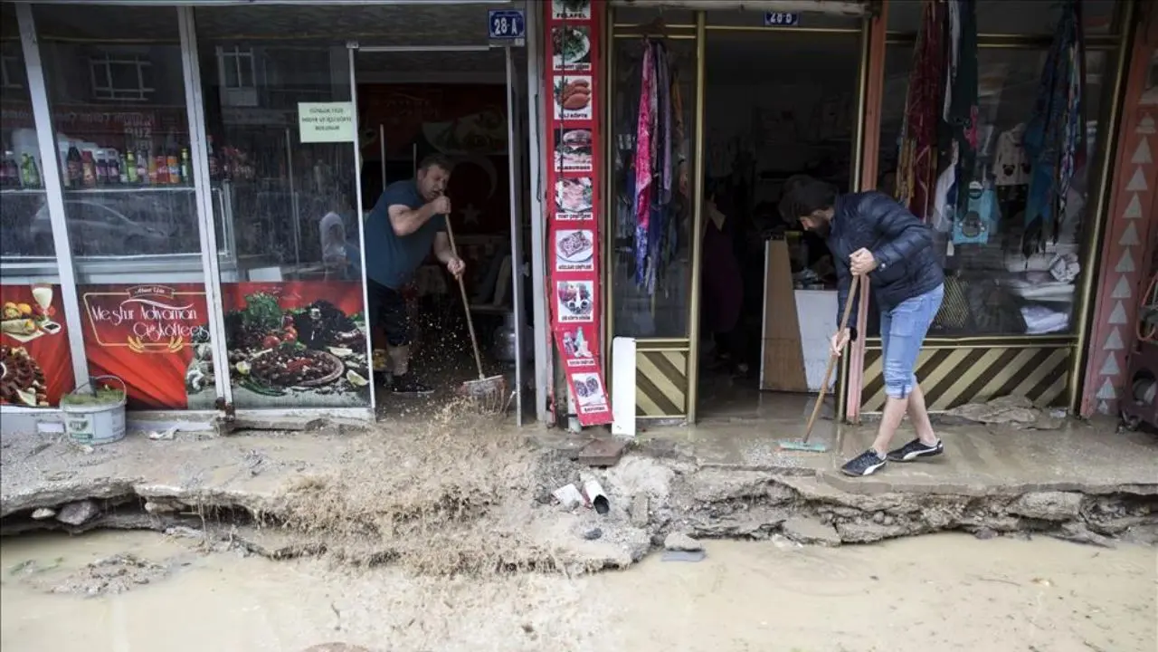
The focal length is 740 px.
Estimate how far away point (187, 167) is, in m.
4.898
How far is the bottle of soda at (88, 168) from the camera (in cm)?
488.3
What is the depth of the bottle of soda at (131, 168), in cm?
490.6
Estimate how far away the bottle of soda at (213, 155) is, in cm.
490.2
